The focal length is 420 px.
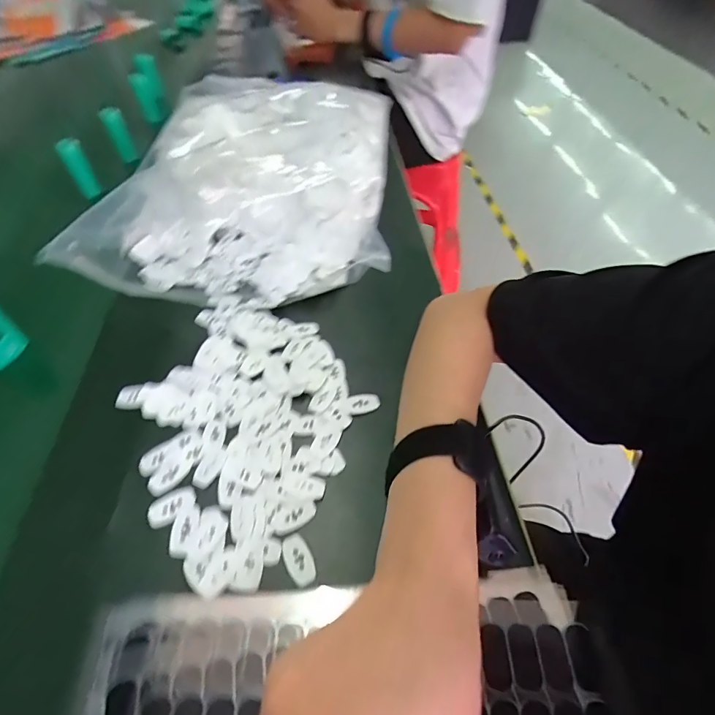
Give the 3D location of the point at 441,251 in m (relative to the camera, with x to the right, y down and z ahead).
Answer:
(0.259, -0.329, 1.295)

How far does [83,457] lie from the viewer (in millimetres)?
325

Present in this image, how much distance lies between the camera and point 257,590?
0.27 m

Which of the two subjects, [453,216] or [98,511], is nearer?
[98,511]

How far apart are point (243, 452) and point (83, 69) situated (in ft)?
3.69

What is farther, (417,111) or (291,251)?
(417,111)

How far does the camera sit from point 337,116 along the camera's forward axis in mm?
545

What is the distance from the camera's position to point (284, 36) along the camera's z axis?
90.1 cm

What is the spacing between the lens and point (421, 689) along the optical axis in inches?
5.67

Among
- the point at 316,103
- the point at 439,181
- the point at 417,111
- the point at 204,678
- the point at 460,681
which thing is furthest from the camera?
the point at 439,181

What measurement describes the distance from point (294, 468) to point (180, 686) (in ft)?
0.46

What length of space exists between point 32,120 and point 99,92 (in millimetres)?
163

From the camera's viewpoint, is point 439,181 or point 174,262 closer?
point 174,262

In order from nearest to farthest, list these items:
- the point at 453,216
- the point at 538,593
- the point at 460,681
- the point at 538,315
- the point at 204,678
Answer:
1. the point at 460,681
2. the point at 204,678
3. the point at 538,593
4. the point at 538,315
5. the point at 453,216

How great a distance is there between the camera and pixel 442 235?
1.25 m

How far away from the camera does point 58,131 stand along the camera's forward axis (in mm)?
1001

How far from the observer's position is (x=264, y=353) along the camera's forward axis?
0.38 m

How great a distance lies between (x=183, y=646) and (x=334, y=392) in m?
0.20

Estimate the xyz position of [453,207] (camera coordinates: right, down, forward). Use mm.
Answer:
(268, -419, 1167)

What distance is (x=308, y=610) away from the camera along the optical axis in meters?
0.26

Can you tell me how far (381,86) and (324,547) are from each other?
1.02 metres

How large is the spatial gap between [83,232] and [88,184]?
216mm

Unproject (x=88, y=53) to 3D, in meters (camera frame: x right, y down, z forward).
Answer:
(-0.612, -0.692, 0.953)
